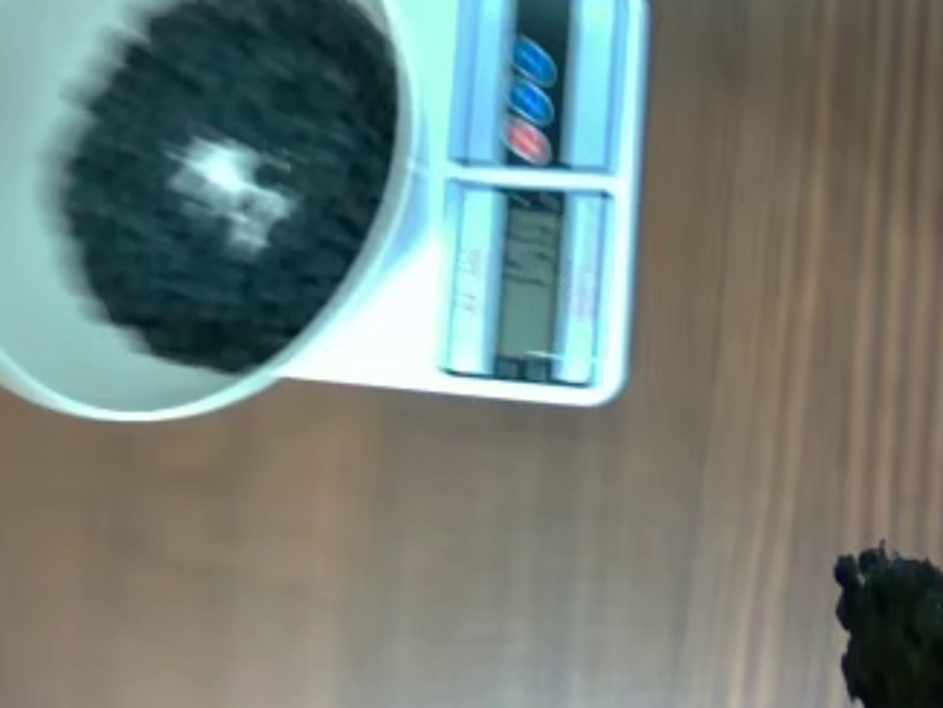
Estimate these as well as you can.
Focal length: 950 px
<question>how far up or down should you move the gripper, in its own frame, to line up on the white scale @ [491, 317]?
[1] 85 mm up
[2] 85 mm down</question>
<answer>2</answer>
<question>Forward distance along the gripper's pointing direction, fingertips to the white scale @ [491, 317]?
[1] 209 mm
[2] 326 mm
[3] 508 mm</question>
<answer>1</answer>
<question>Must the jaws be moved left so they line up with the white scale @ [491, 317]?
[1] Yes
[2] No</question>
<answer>2</answer>
